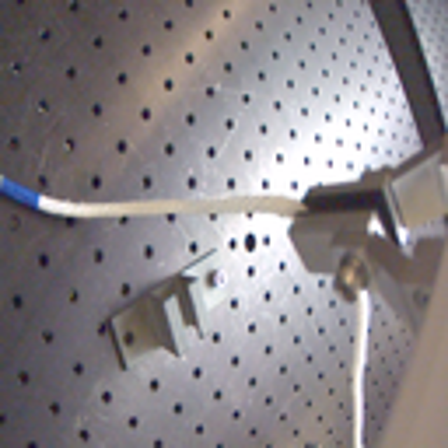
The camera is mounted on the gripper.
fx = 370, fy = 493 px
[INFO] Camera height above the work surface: 22.3 cm
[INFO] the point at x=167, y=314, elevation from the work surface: 2.8 cm
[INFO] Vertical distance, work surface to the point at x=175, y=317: 2.8 cm
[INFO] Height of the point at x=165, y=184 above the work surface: 0.0 cm
